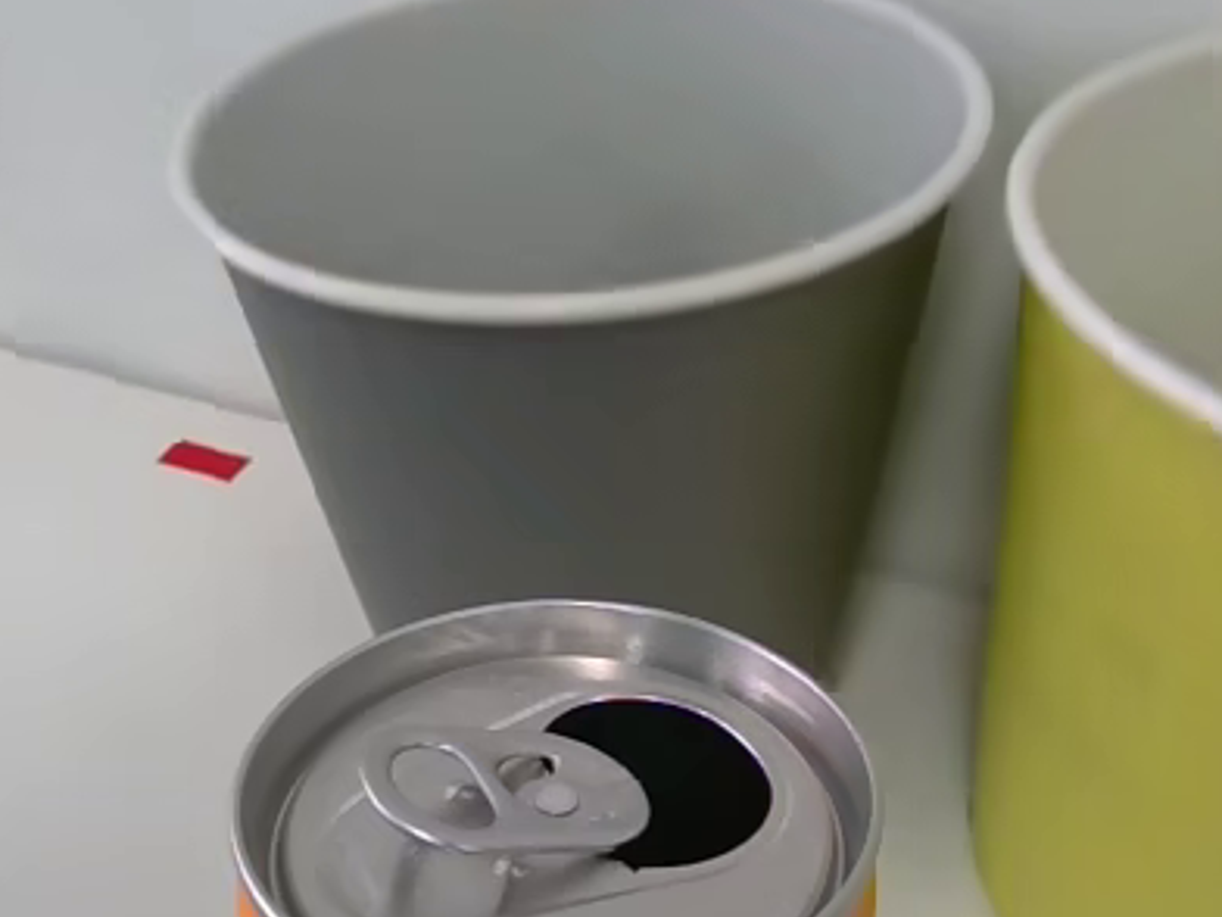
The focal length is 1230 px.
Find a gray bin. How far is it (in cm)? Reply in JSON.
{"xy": [634, 173], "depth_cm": 42.2}
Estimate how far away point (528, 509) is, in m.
0.294
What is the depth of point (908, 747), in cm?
43.7
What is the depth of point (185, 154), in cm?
30.9
